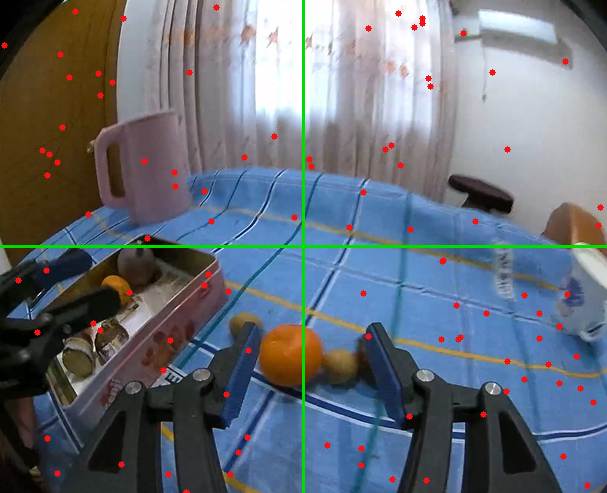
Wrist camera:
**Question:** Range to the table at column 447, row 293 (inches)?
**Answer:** About 9.3 inches.

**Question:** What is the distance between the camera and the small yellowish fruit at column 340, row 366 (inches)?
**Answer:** About 5.9 inches.

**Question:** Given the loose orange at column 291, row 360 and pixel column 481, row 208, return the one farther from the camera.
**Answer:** Pixel column 481, row 208.

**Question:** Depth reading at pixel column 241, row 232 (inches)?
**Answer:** About 14.3 inches.

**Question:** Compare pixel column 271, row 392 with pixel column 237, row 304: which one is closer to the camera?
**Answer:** Pixel column 271, row 392.

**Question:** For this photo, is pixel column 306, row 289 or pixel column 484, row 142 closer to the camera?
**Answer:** Pixel column 306, row 289.

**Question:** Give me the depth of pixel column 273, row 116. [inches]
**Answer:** About 42.8 inches.

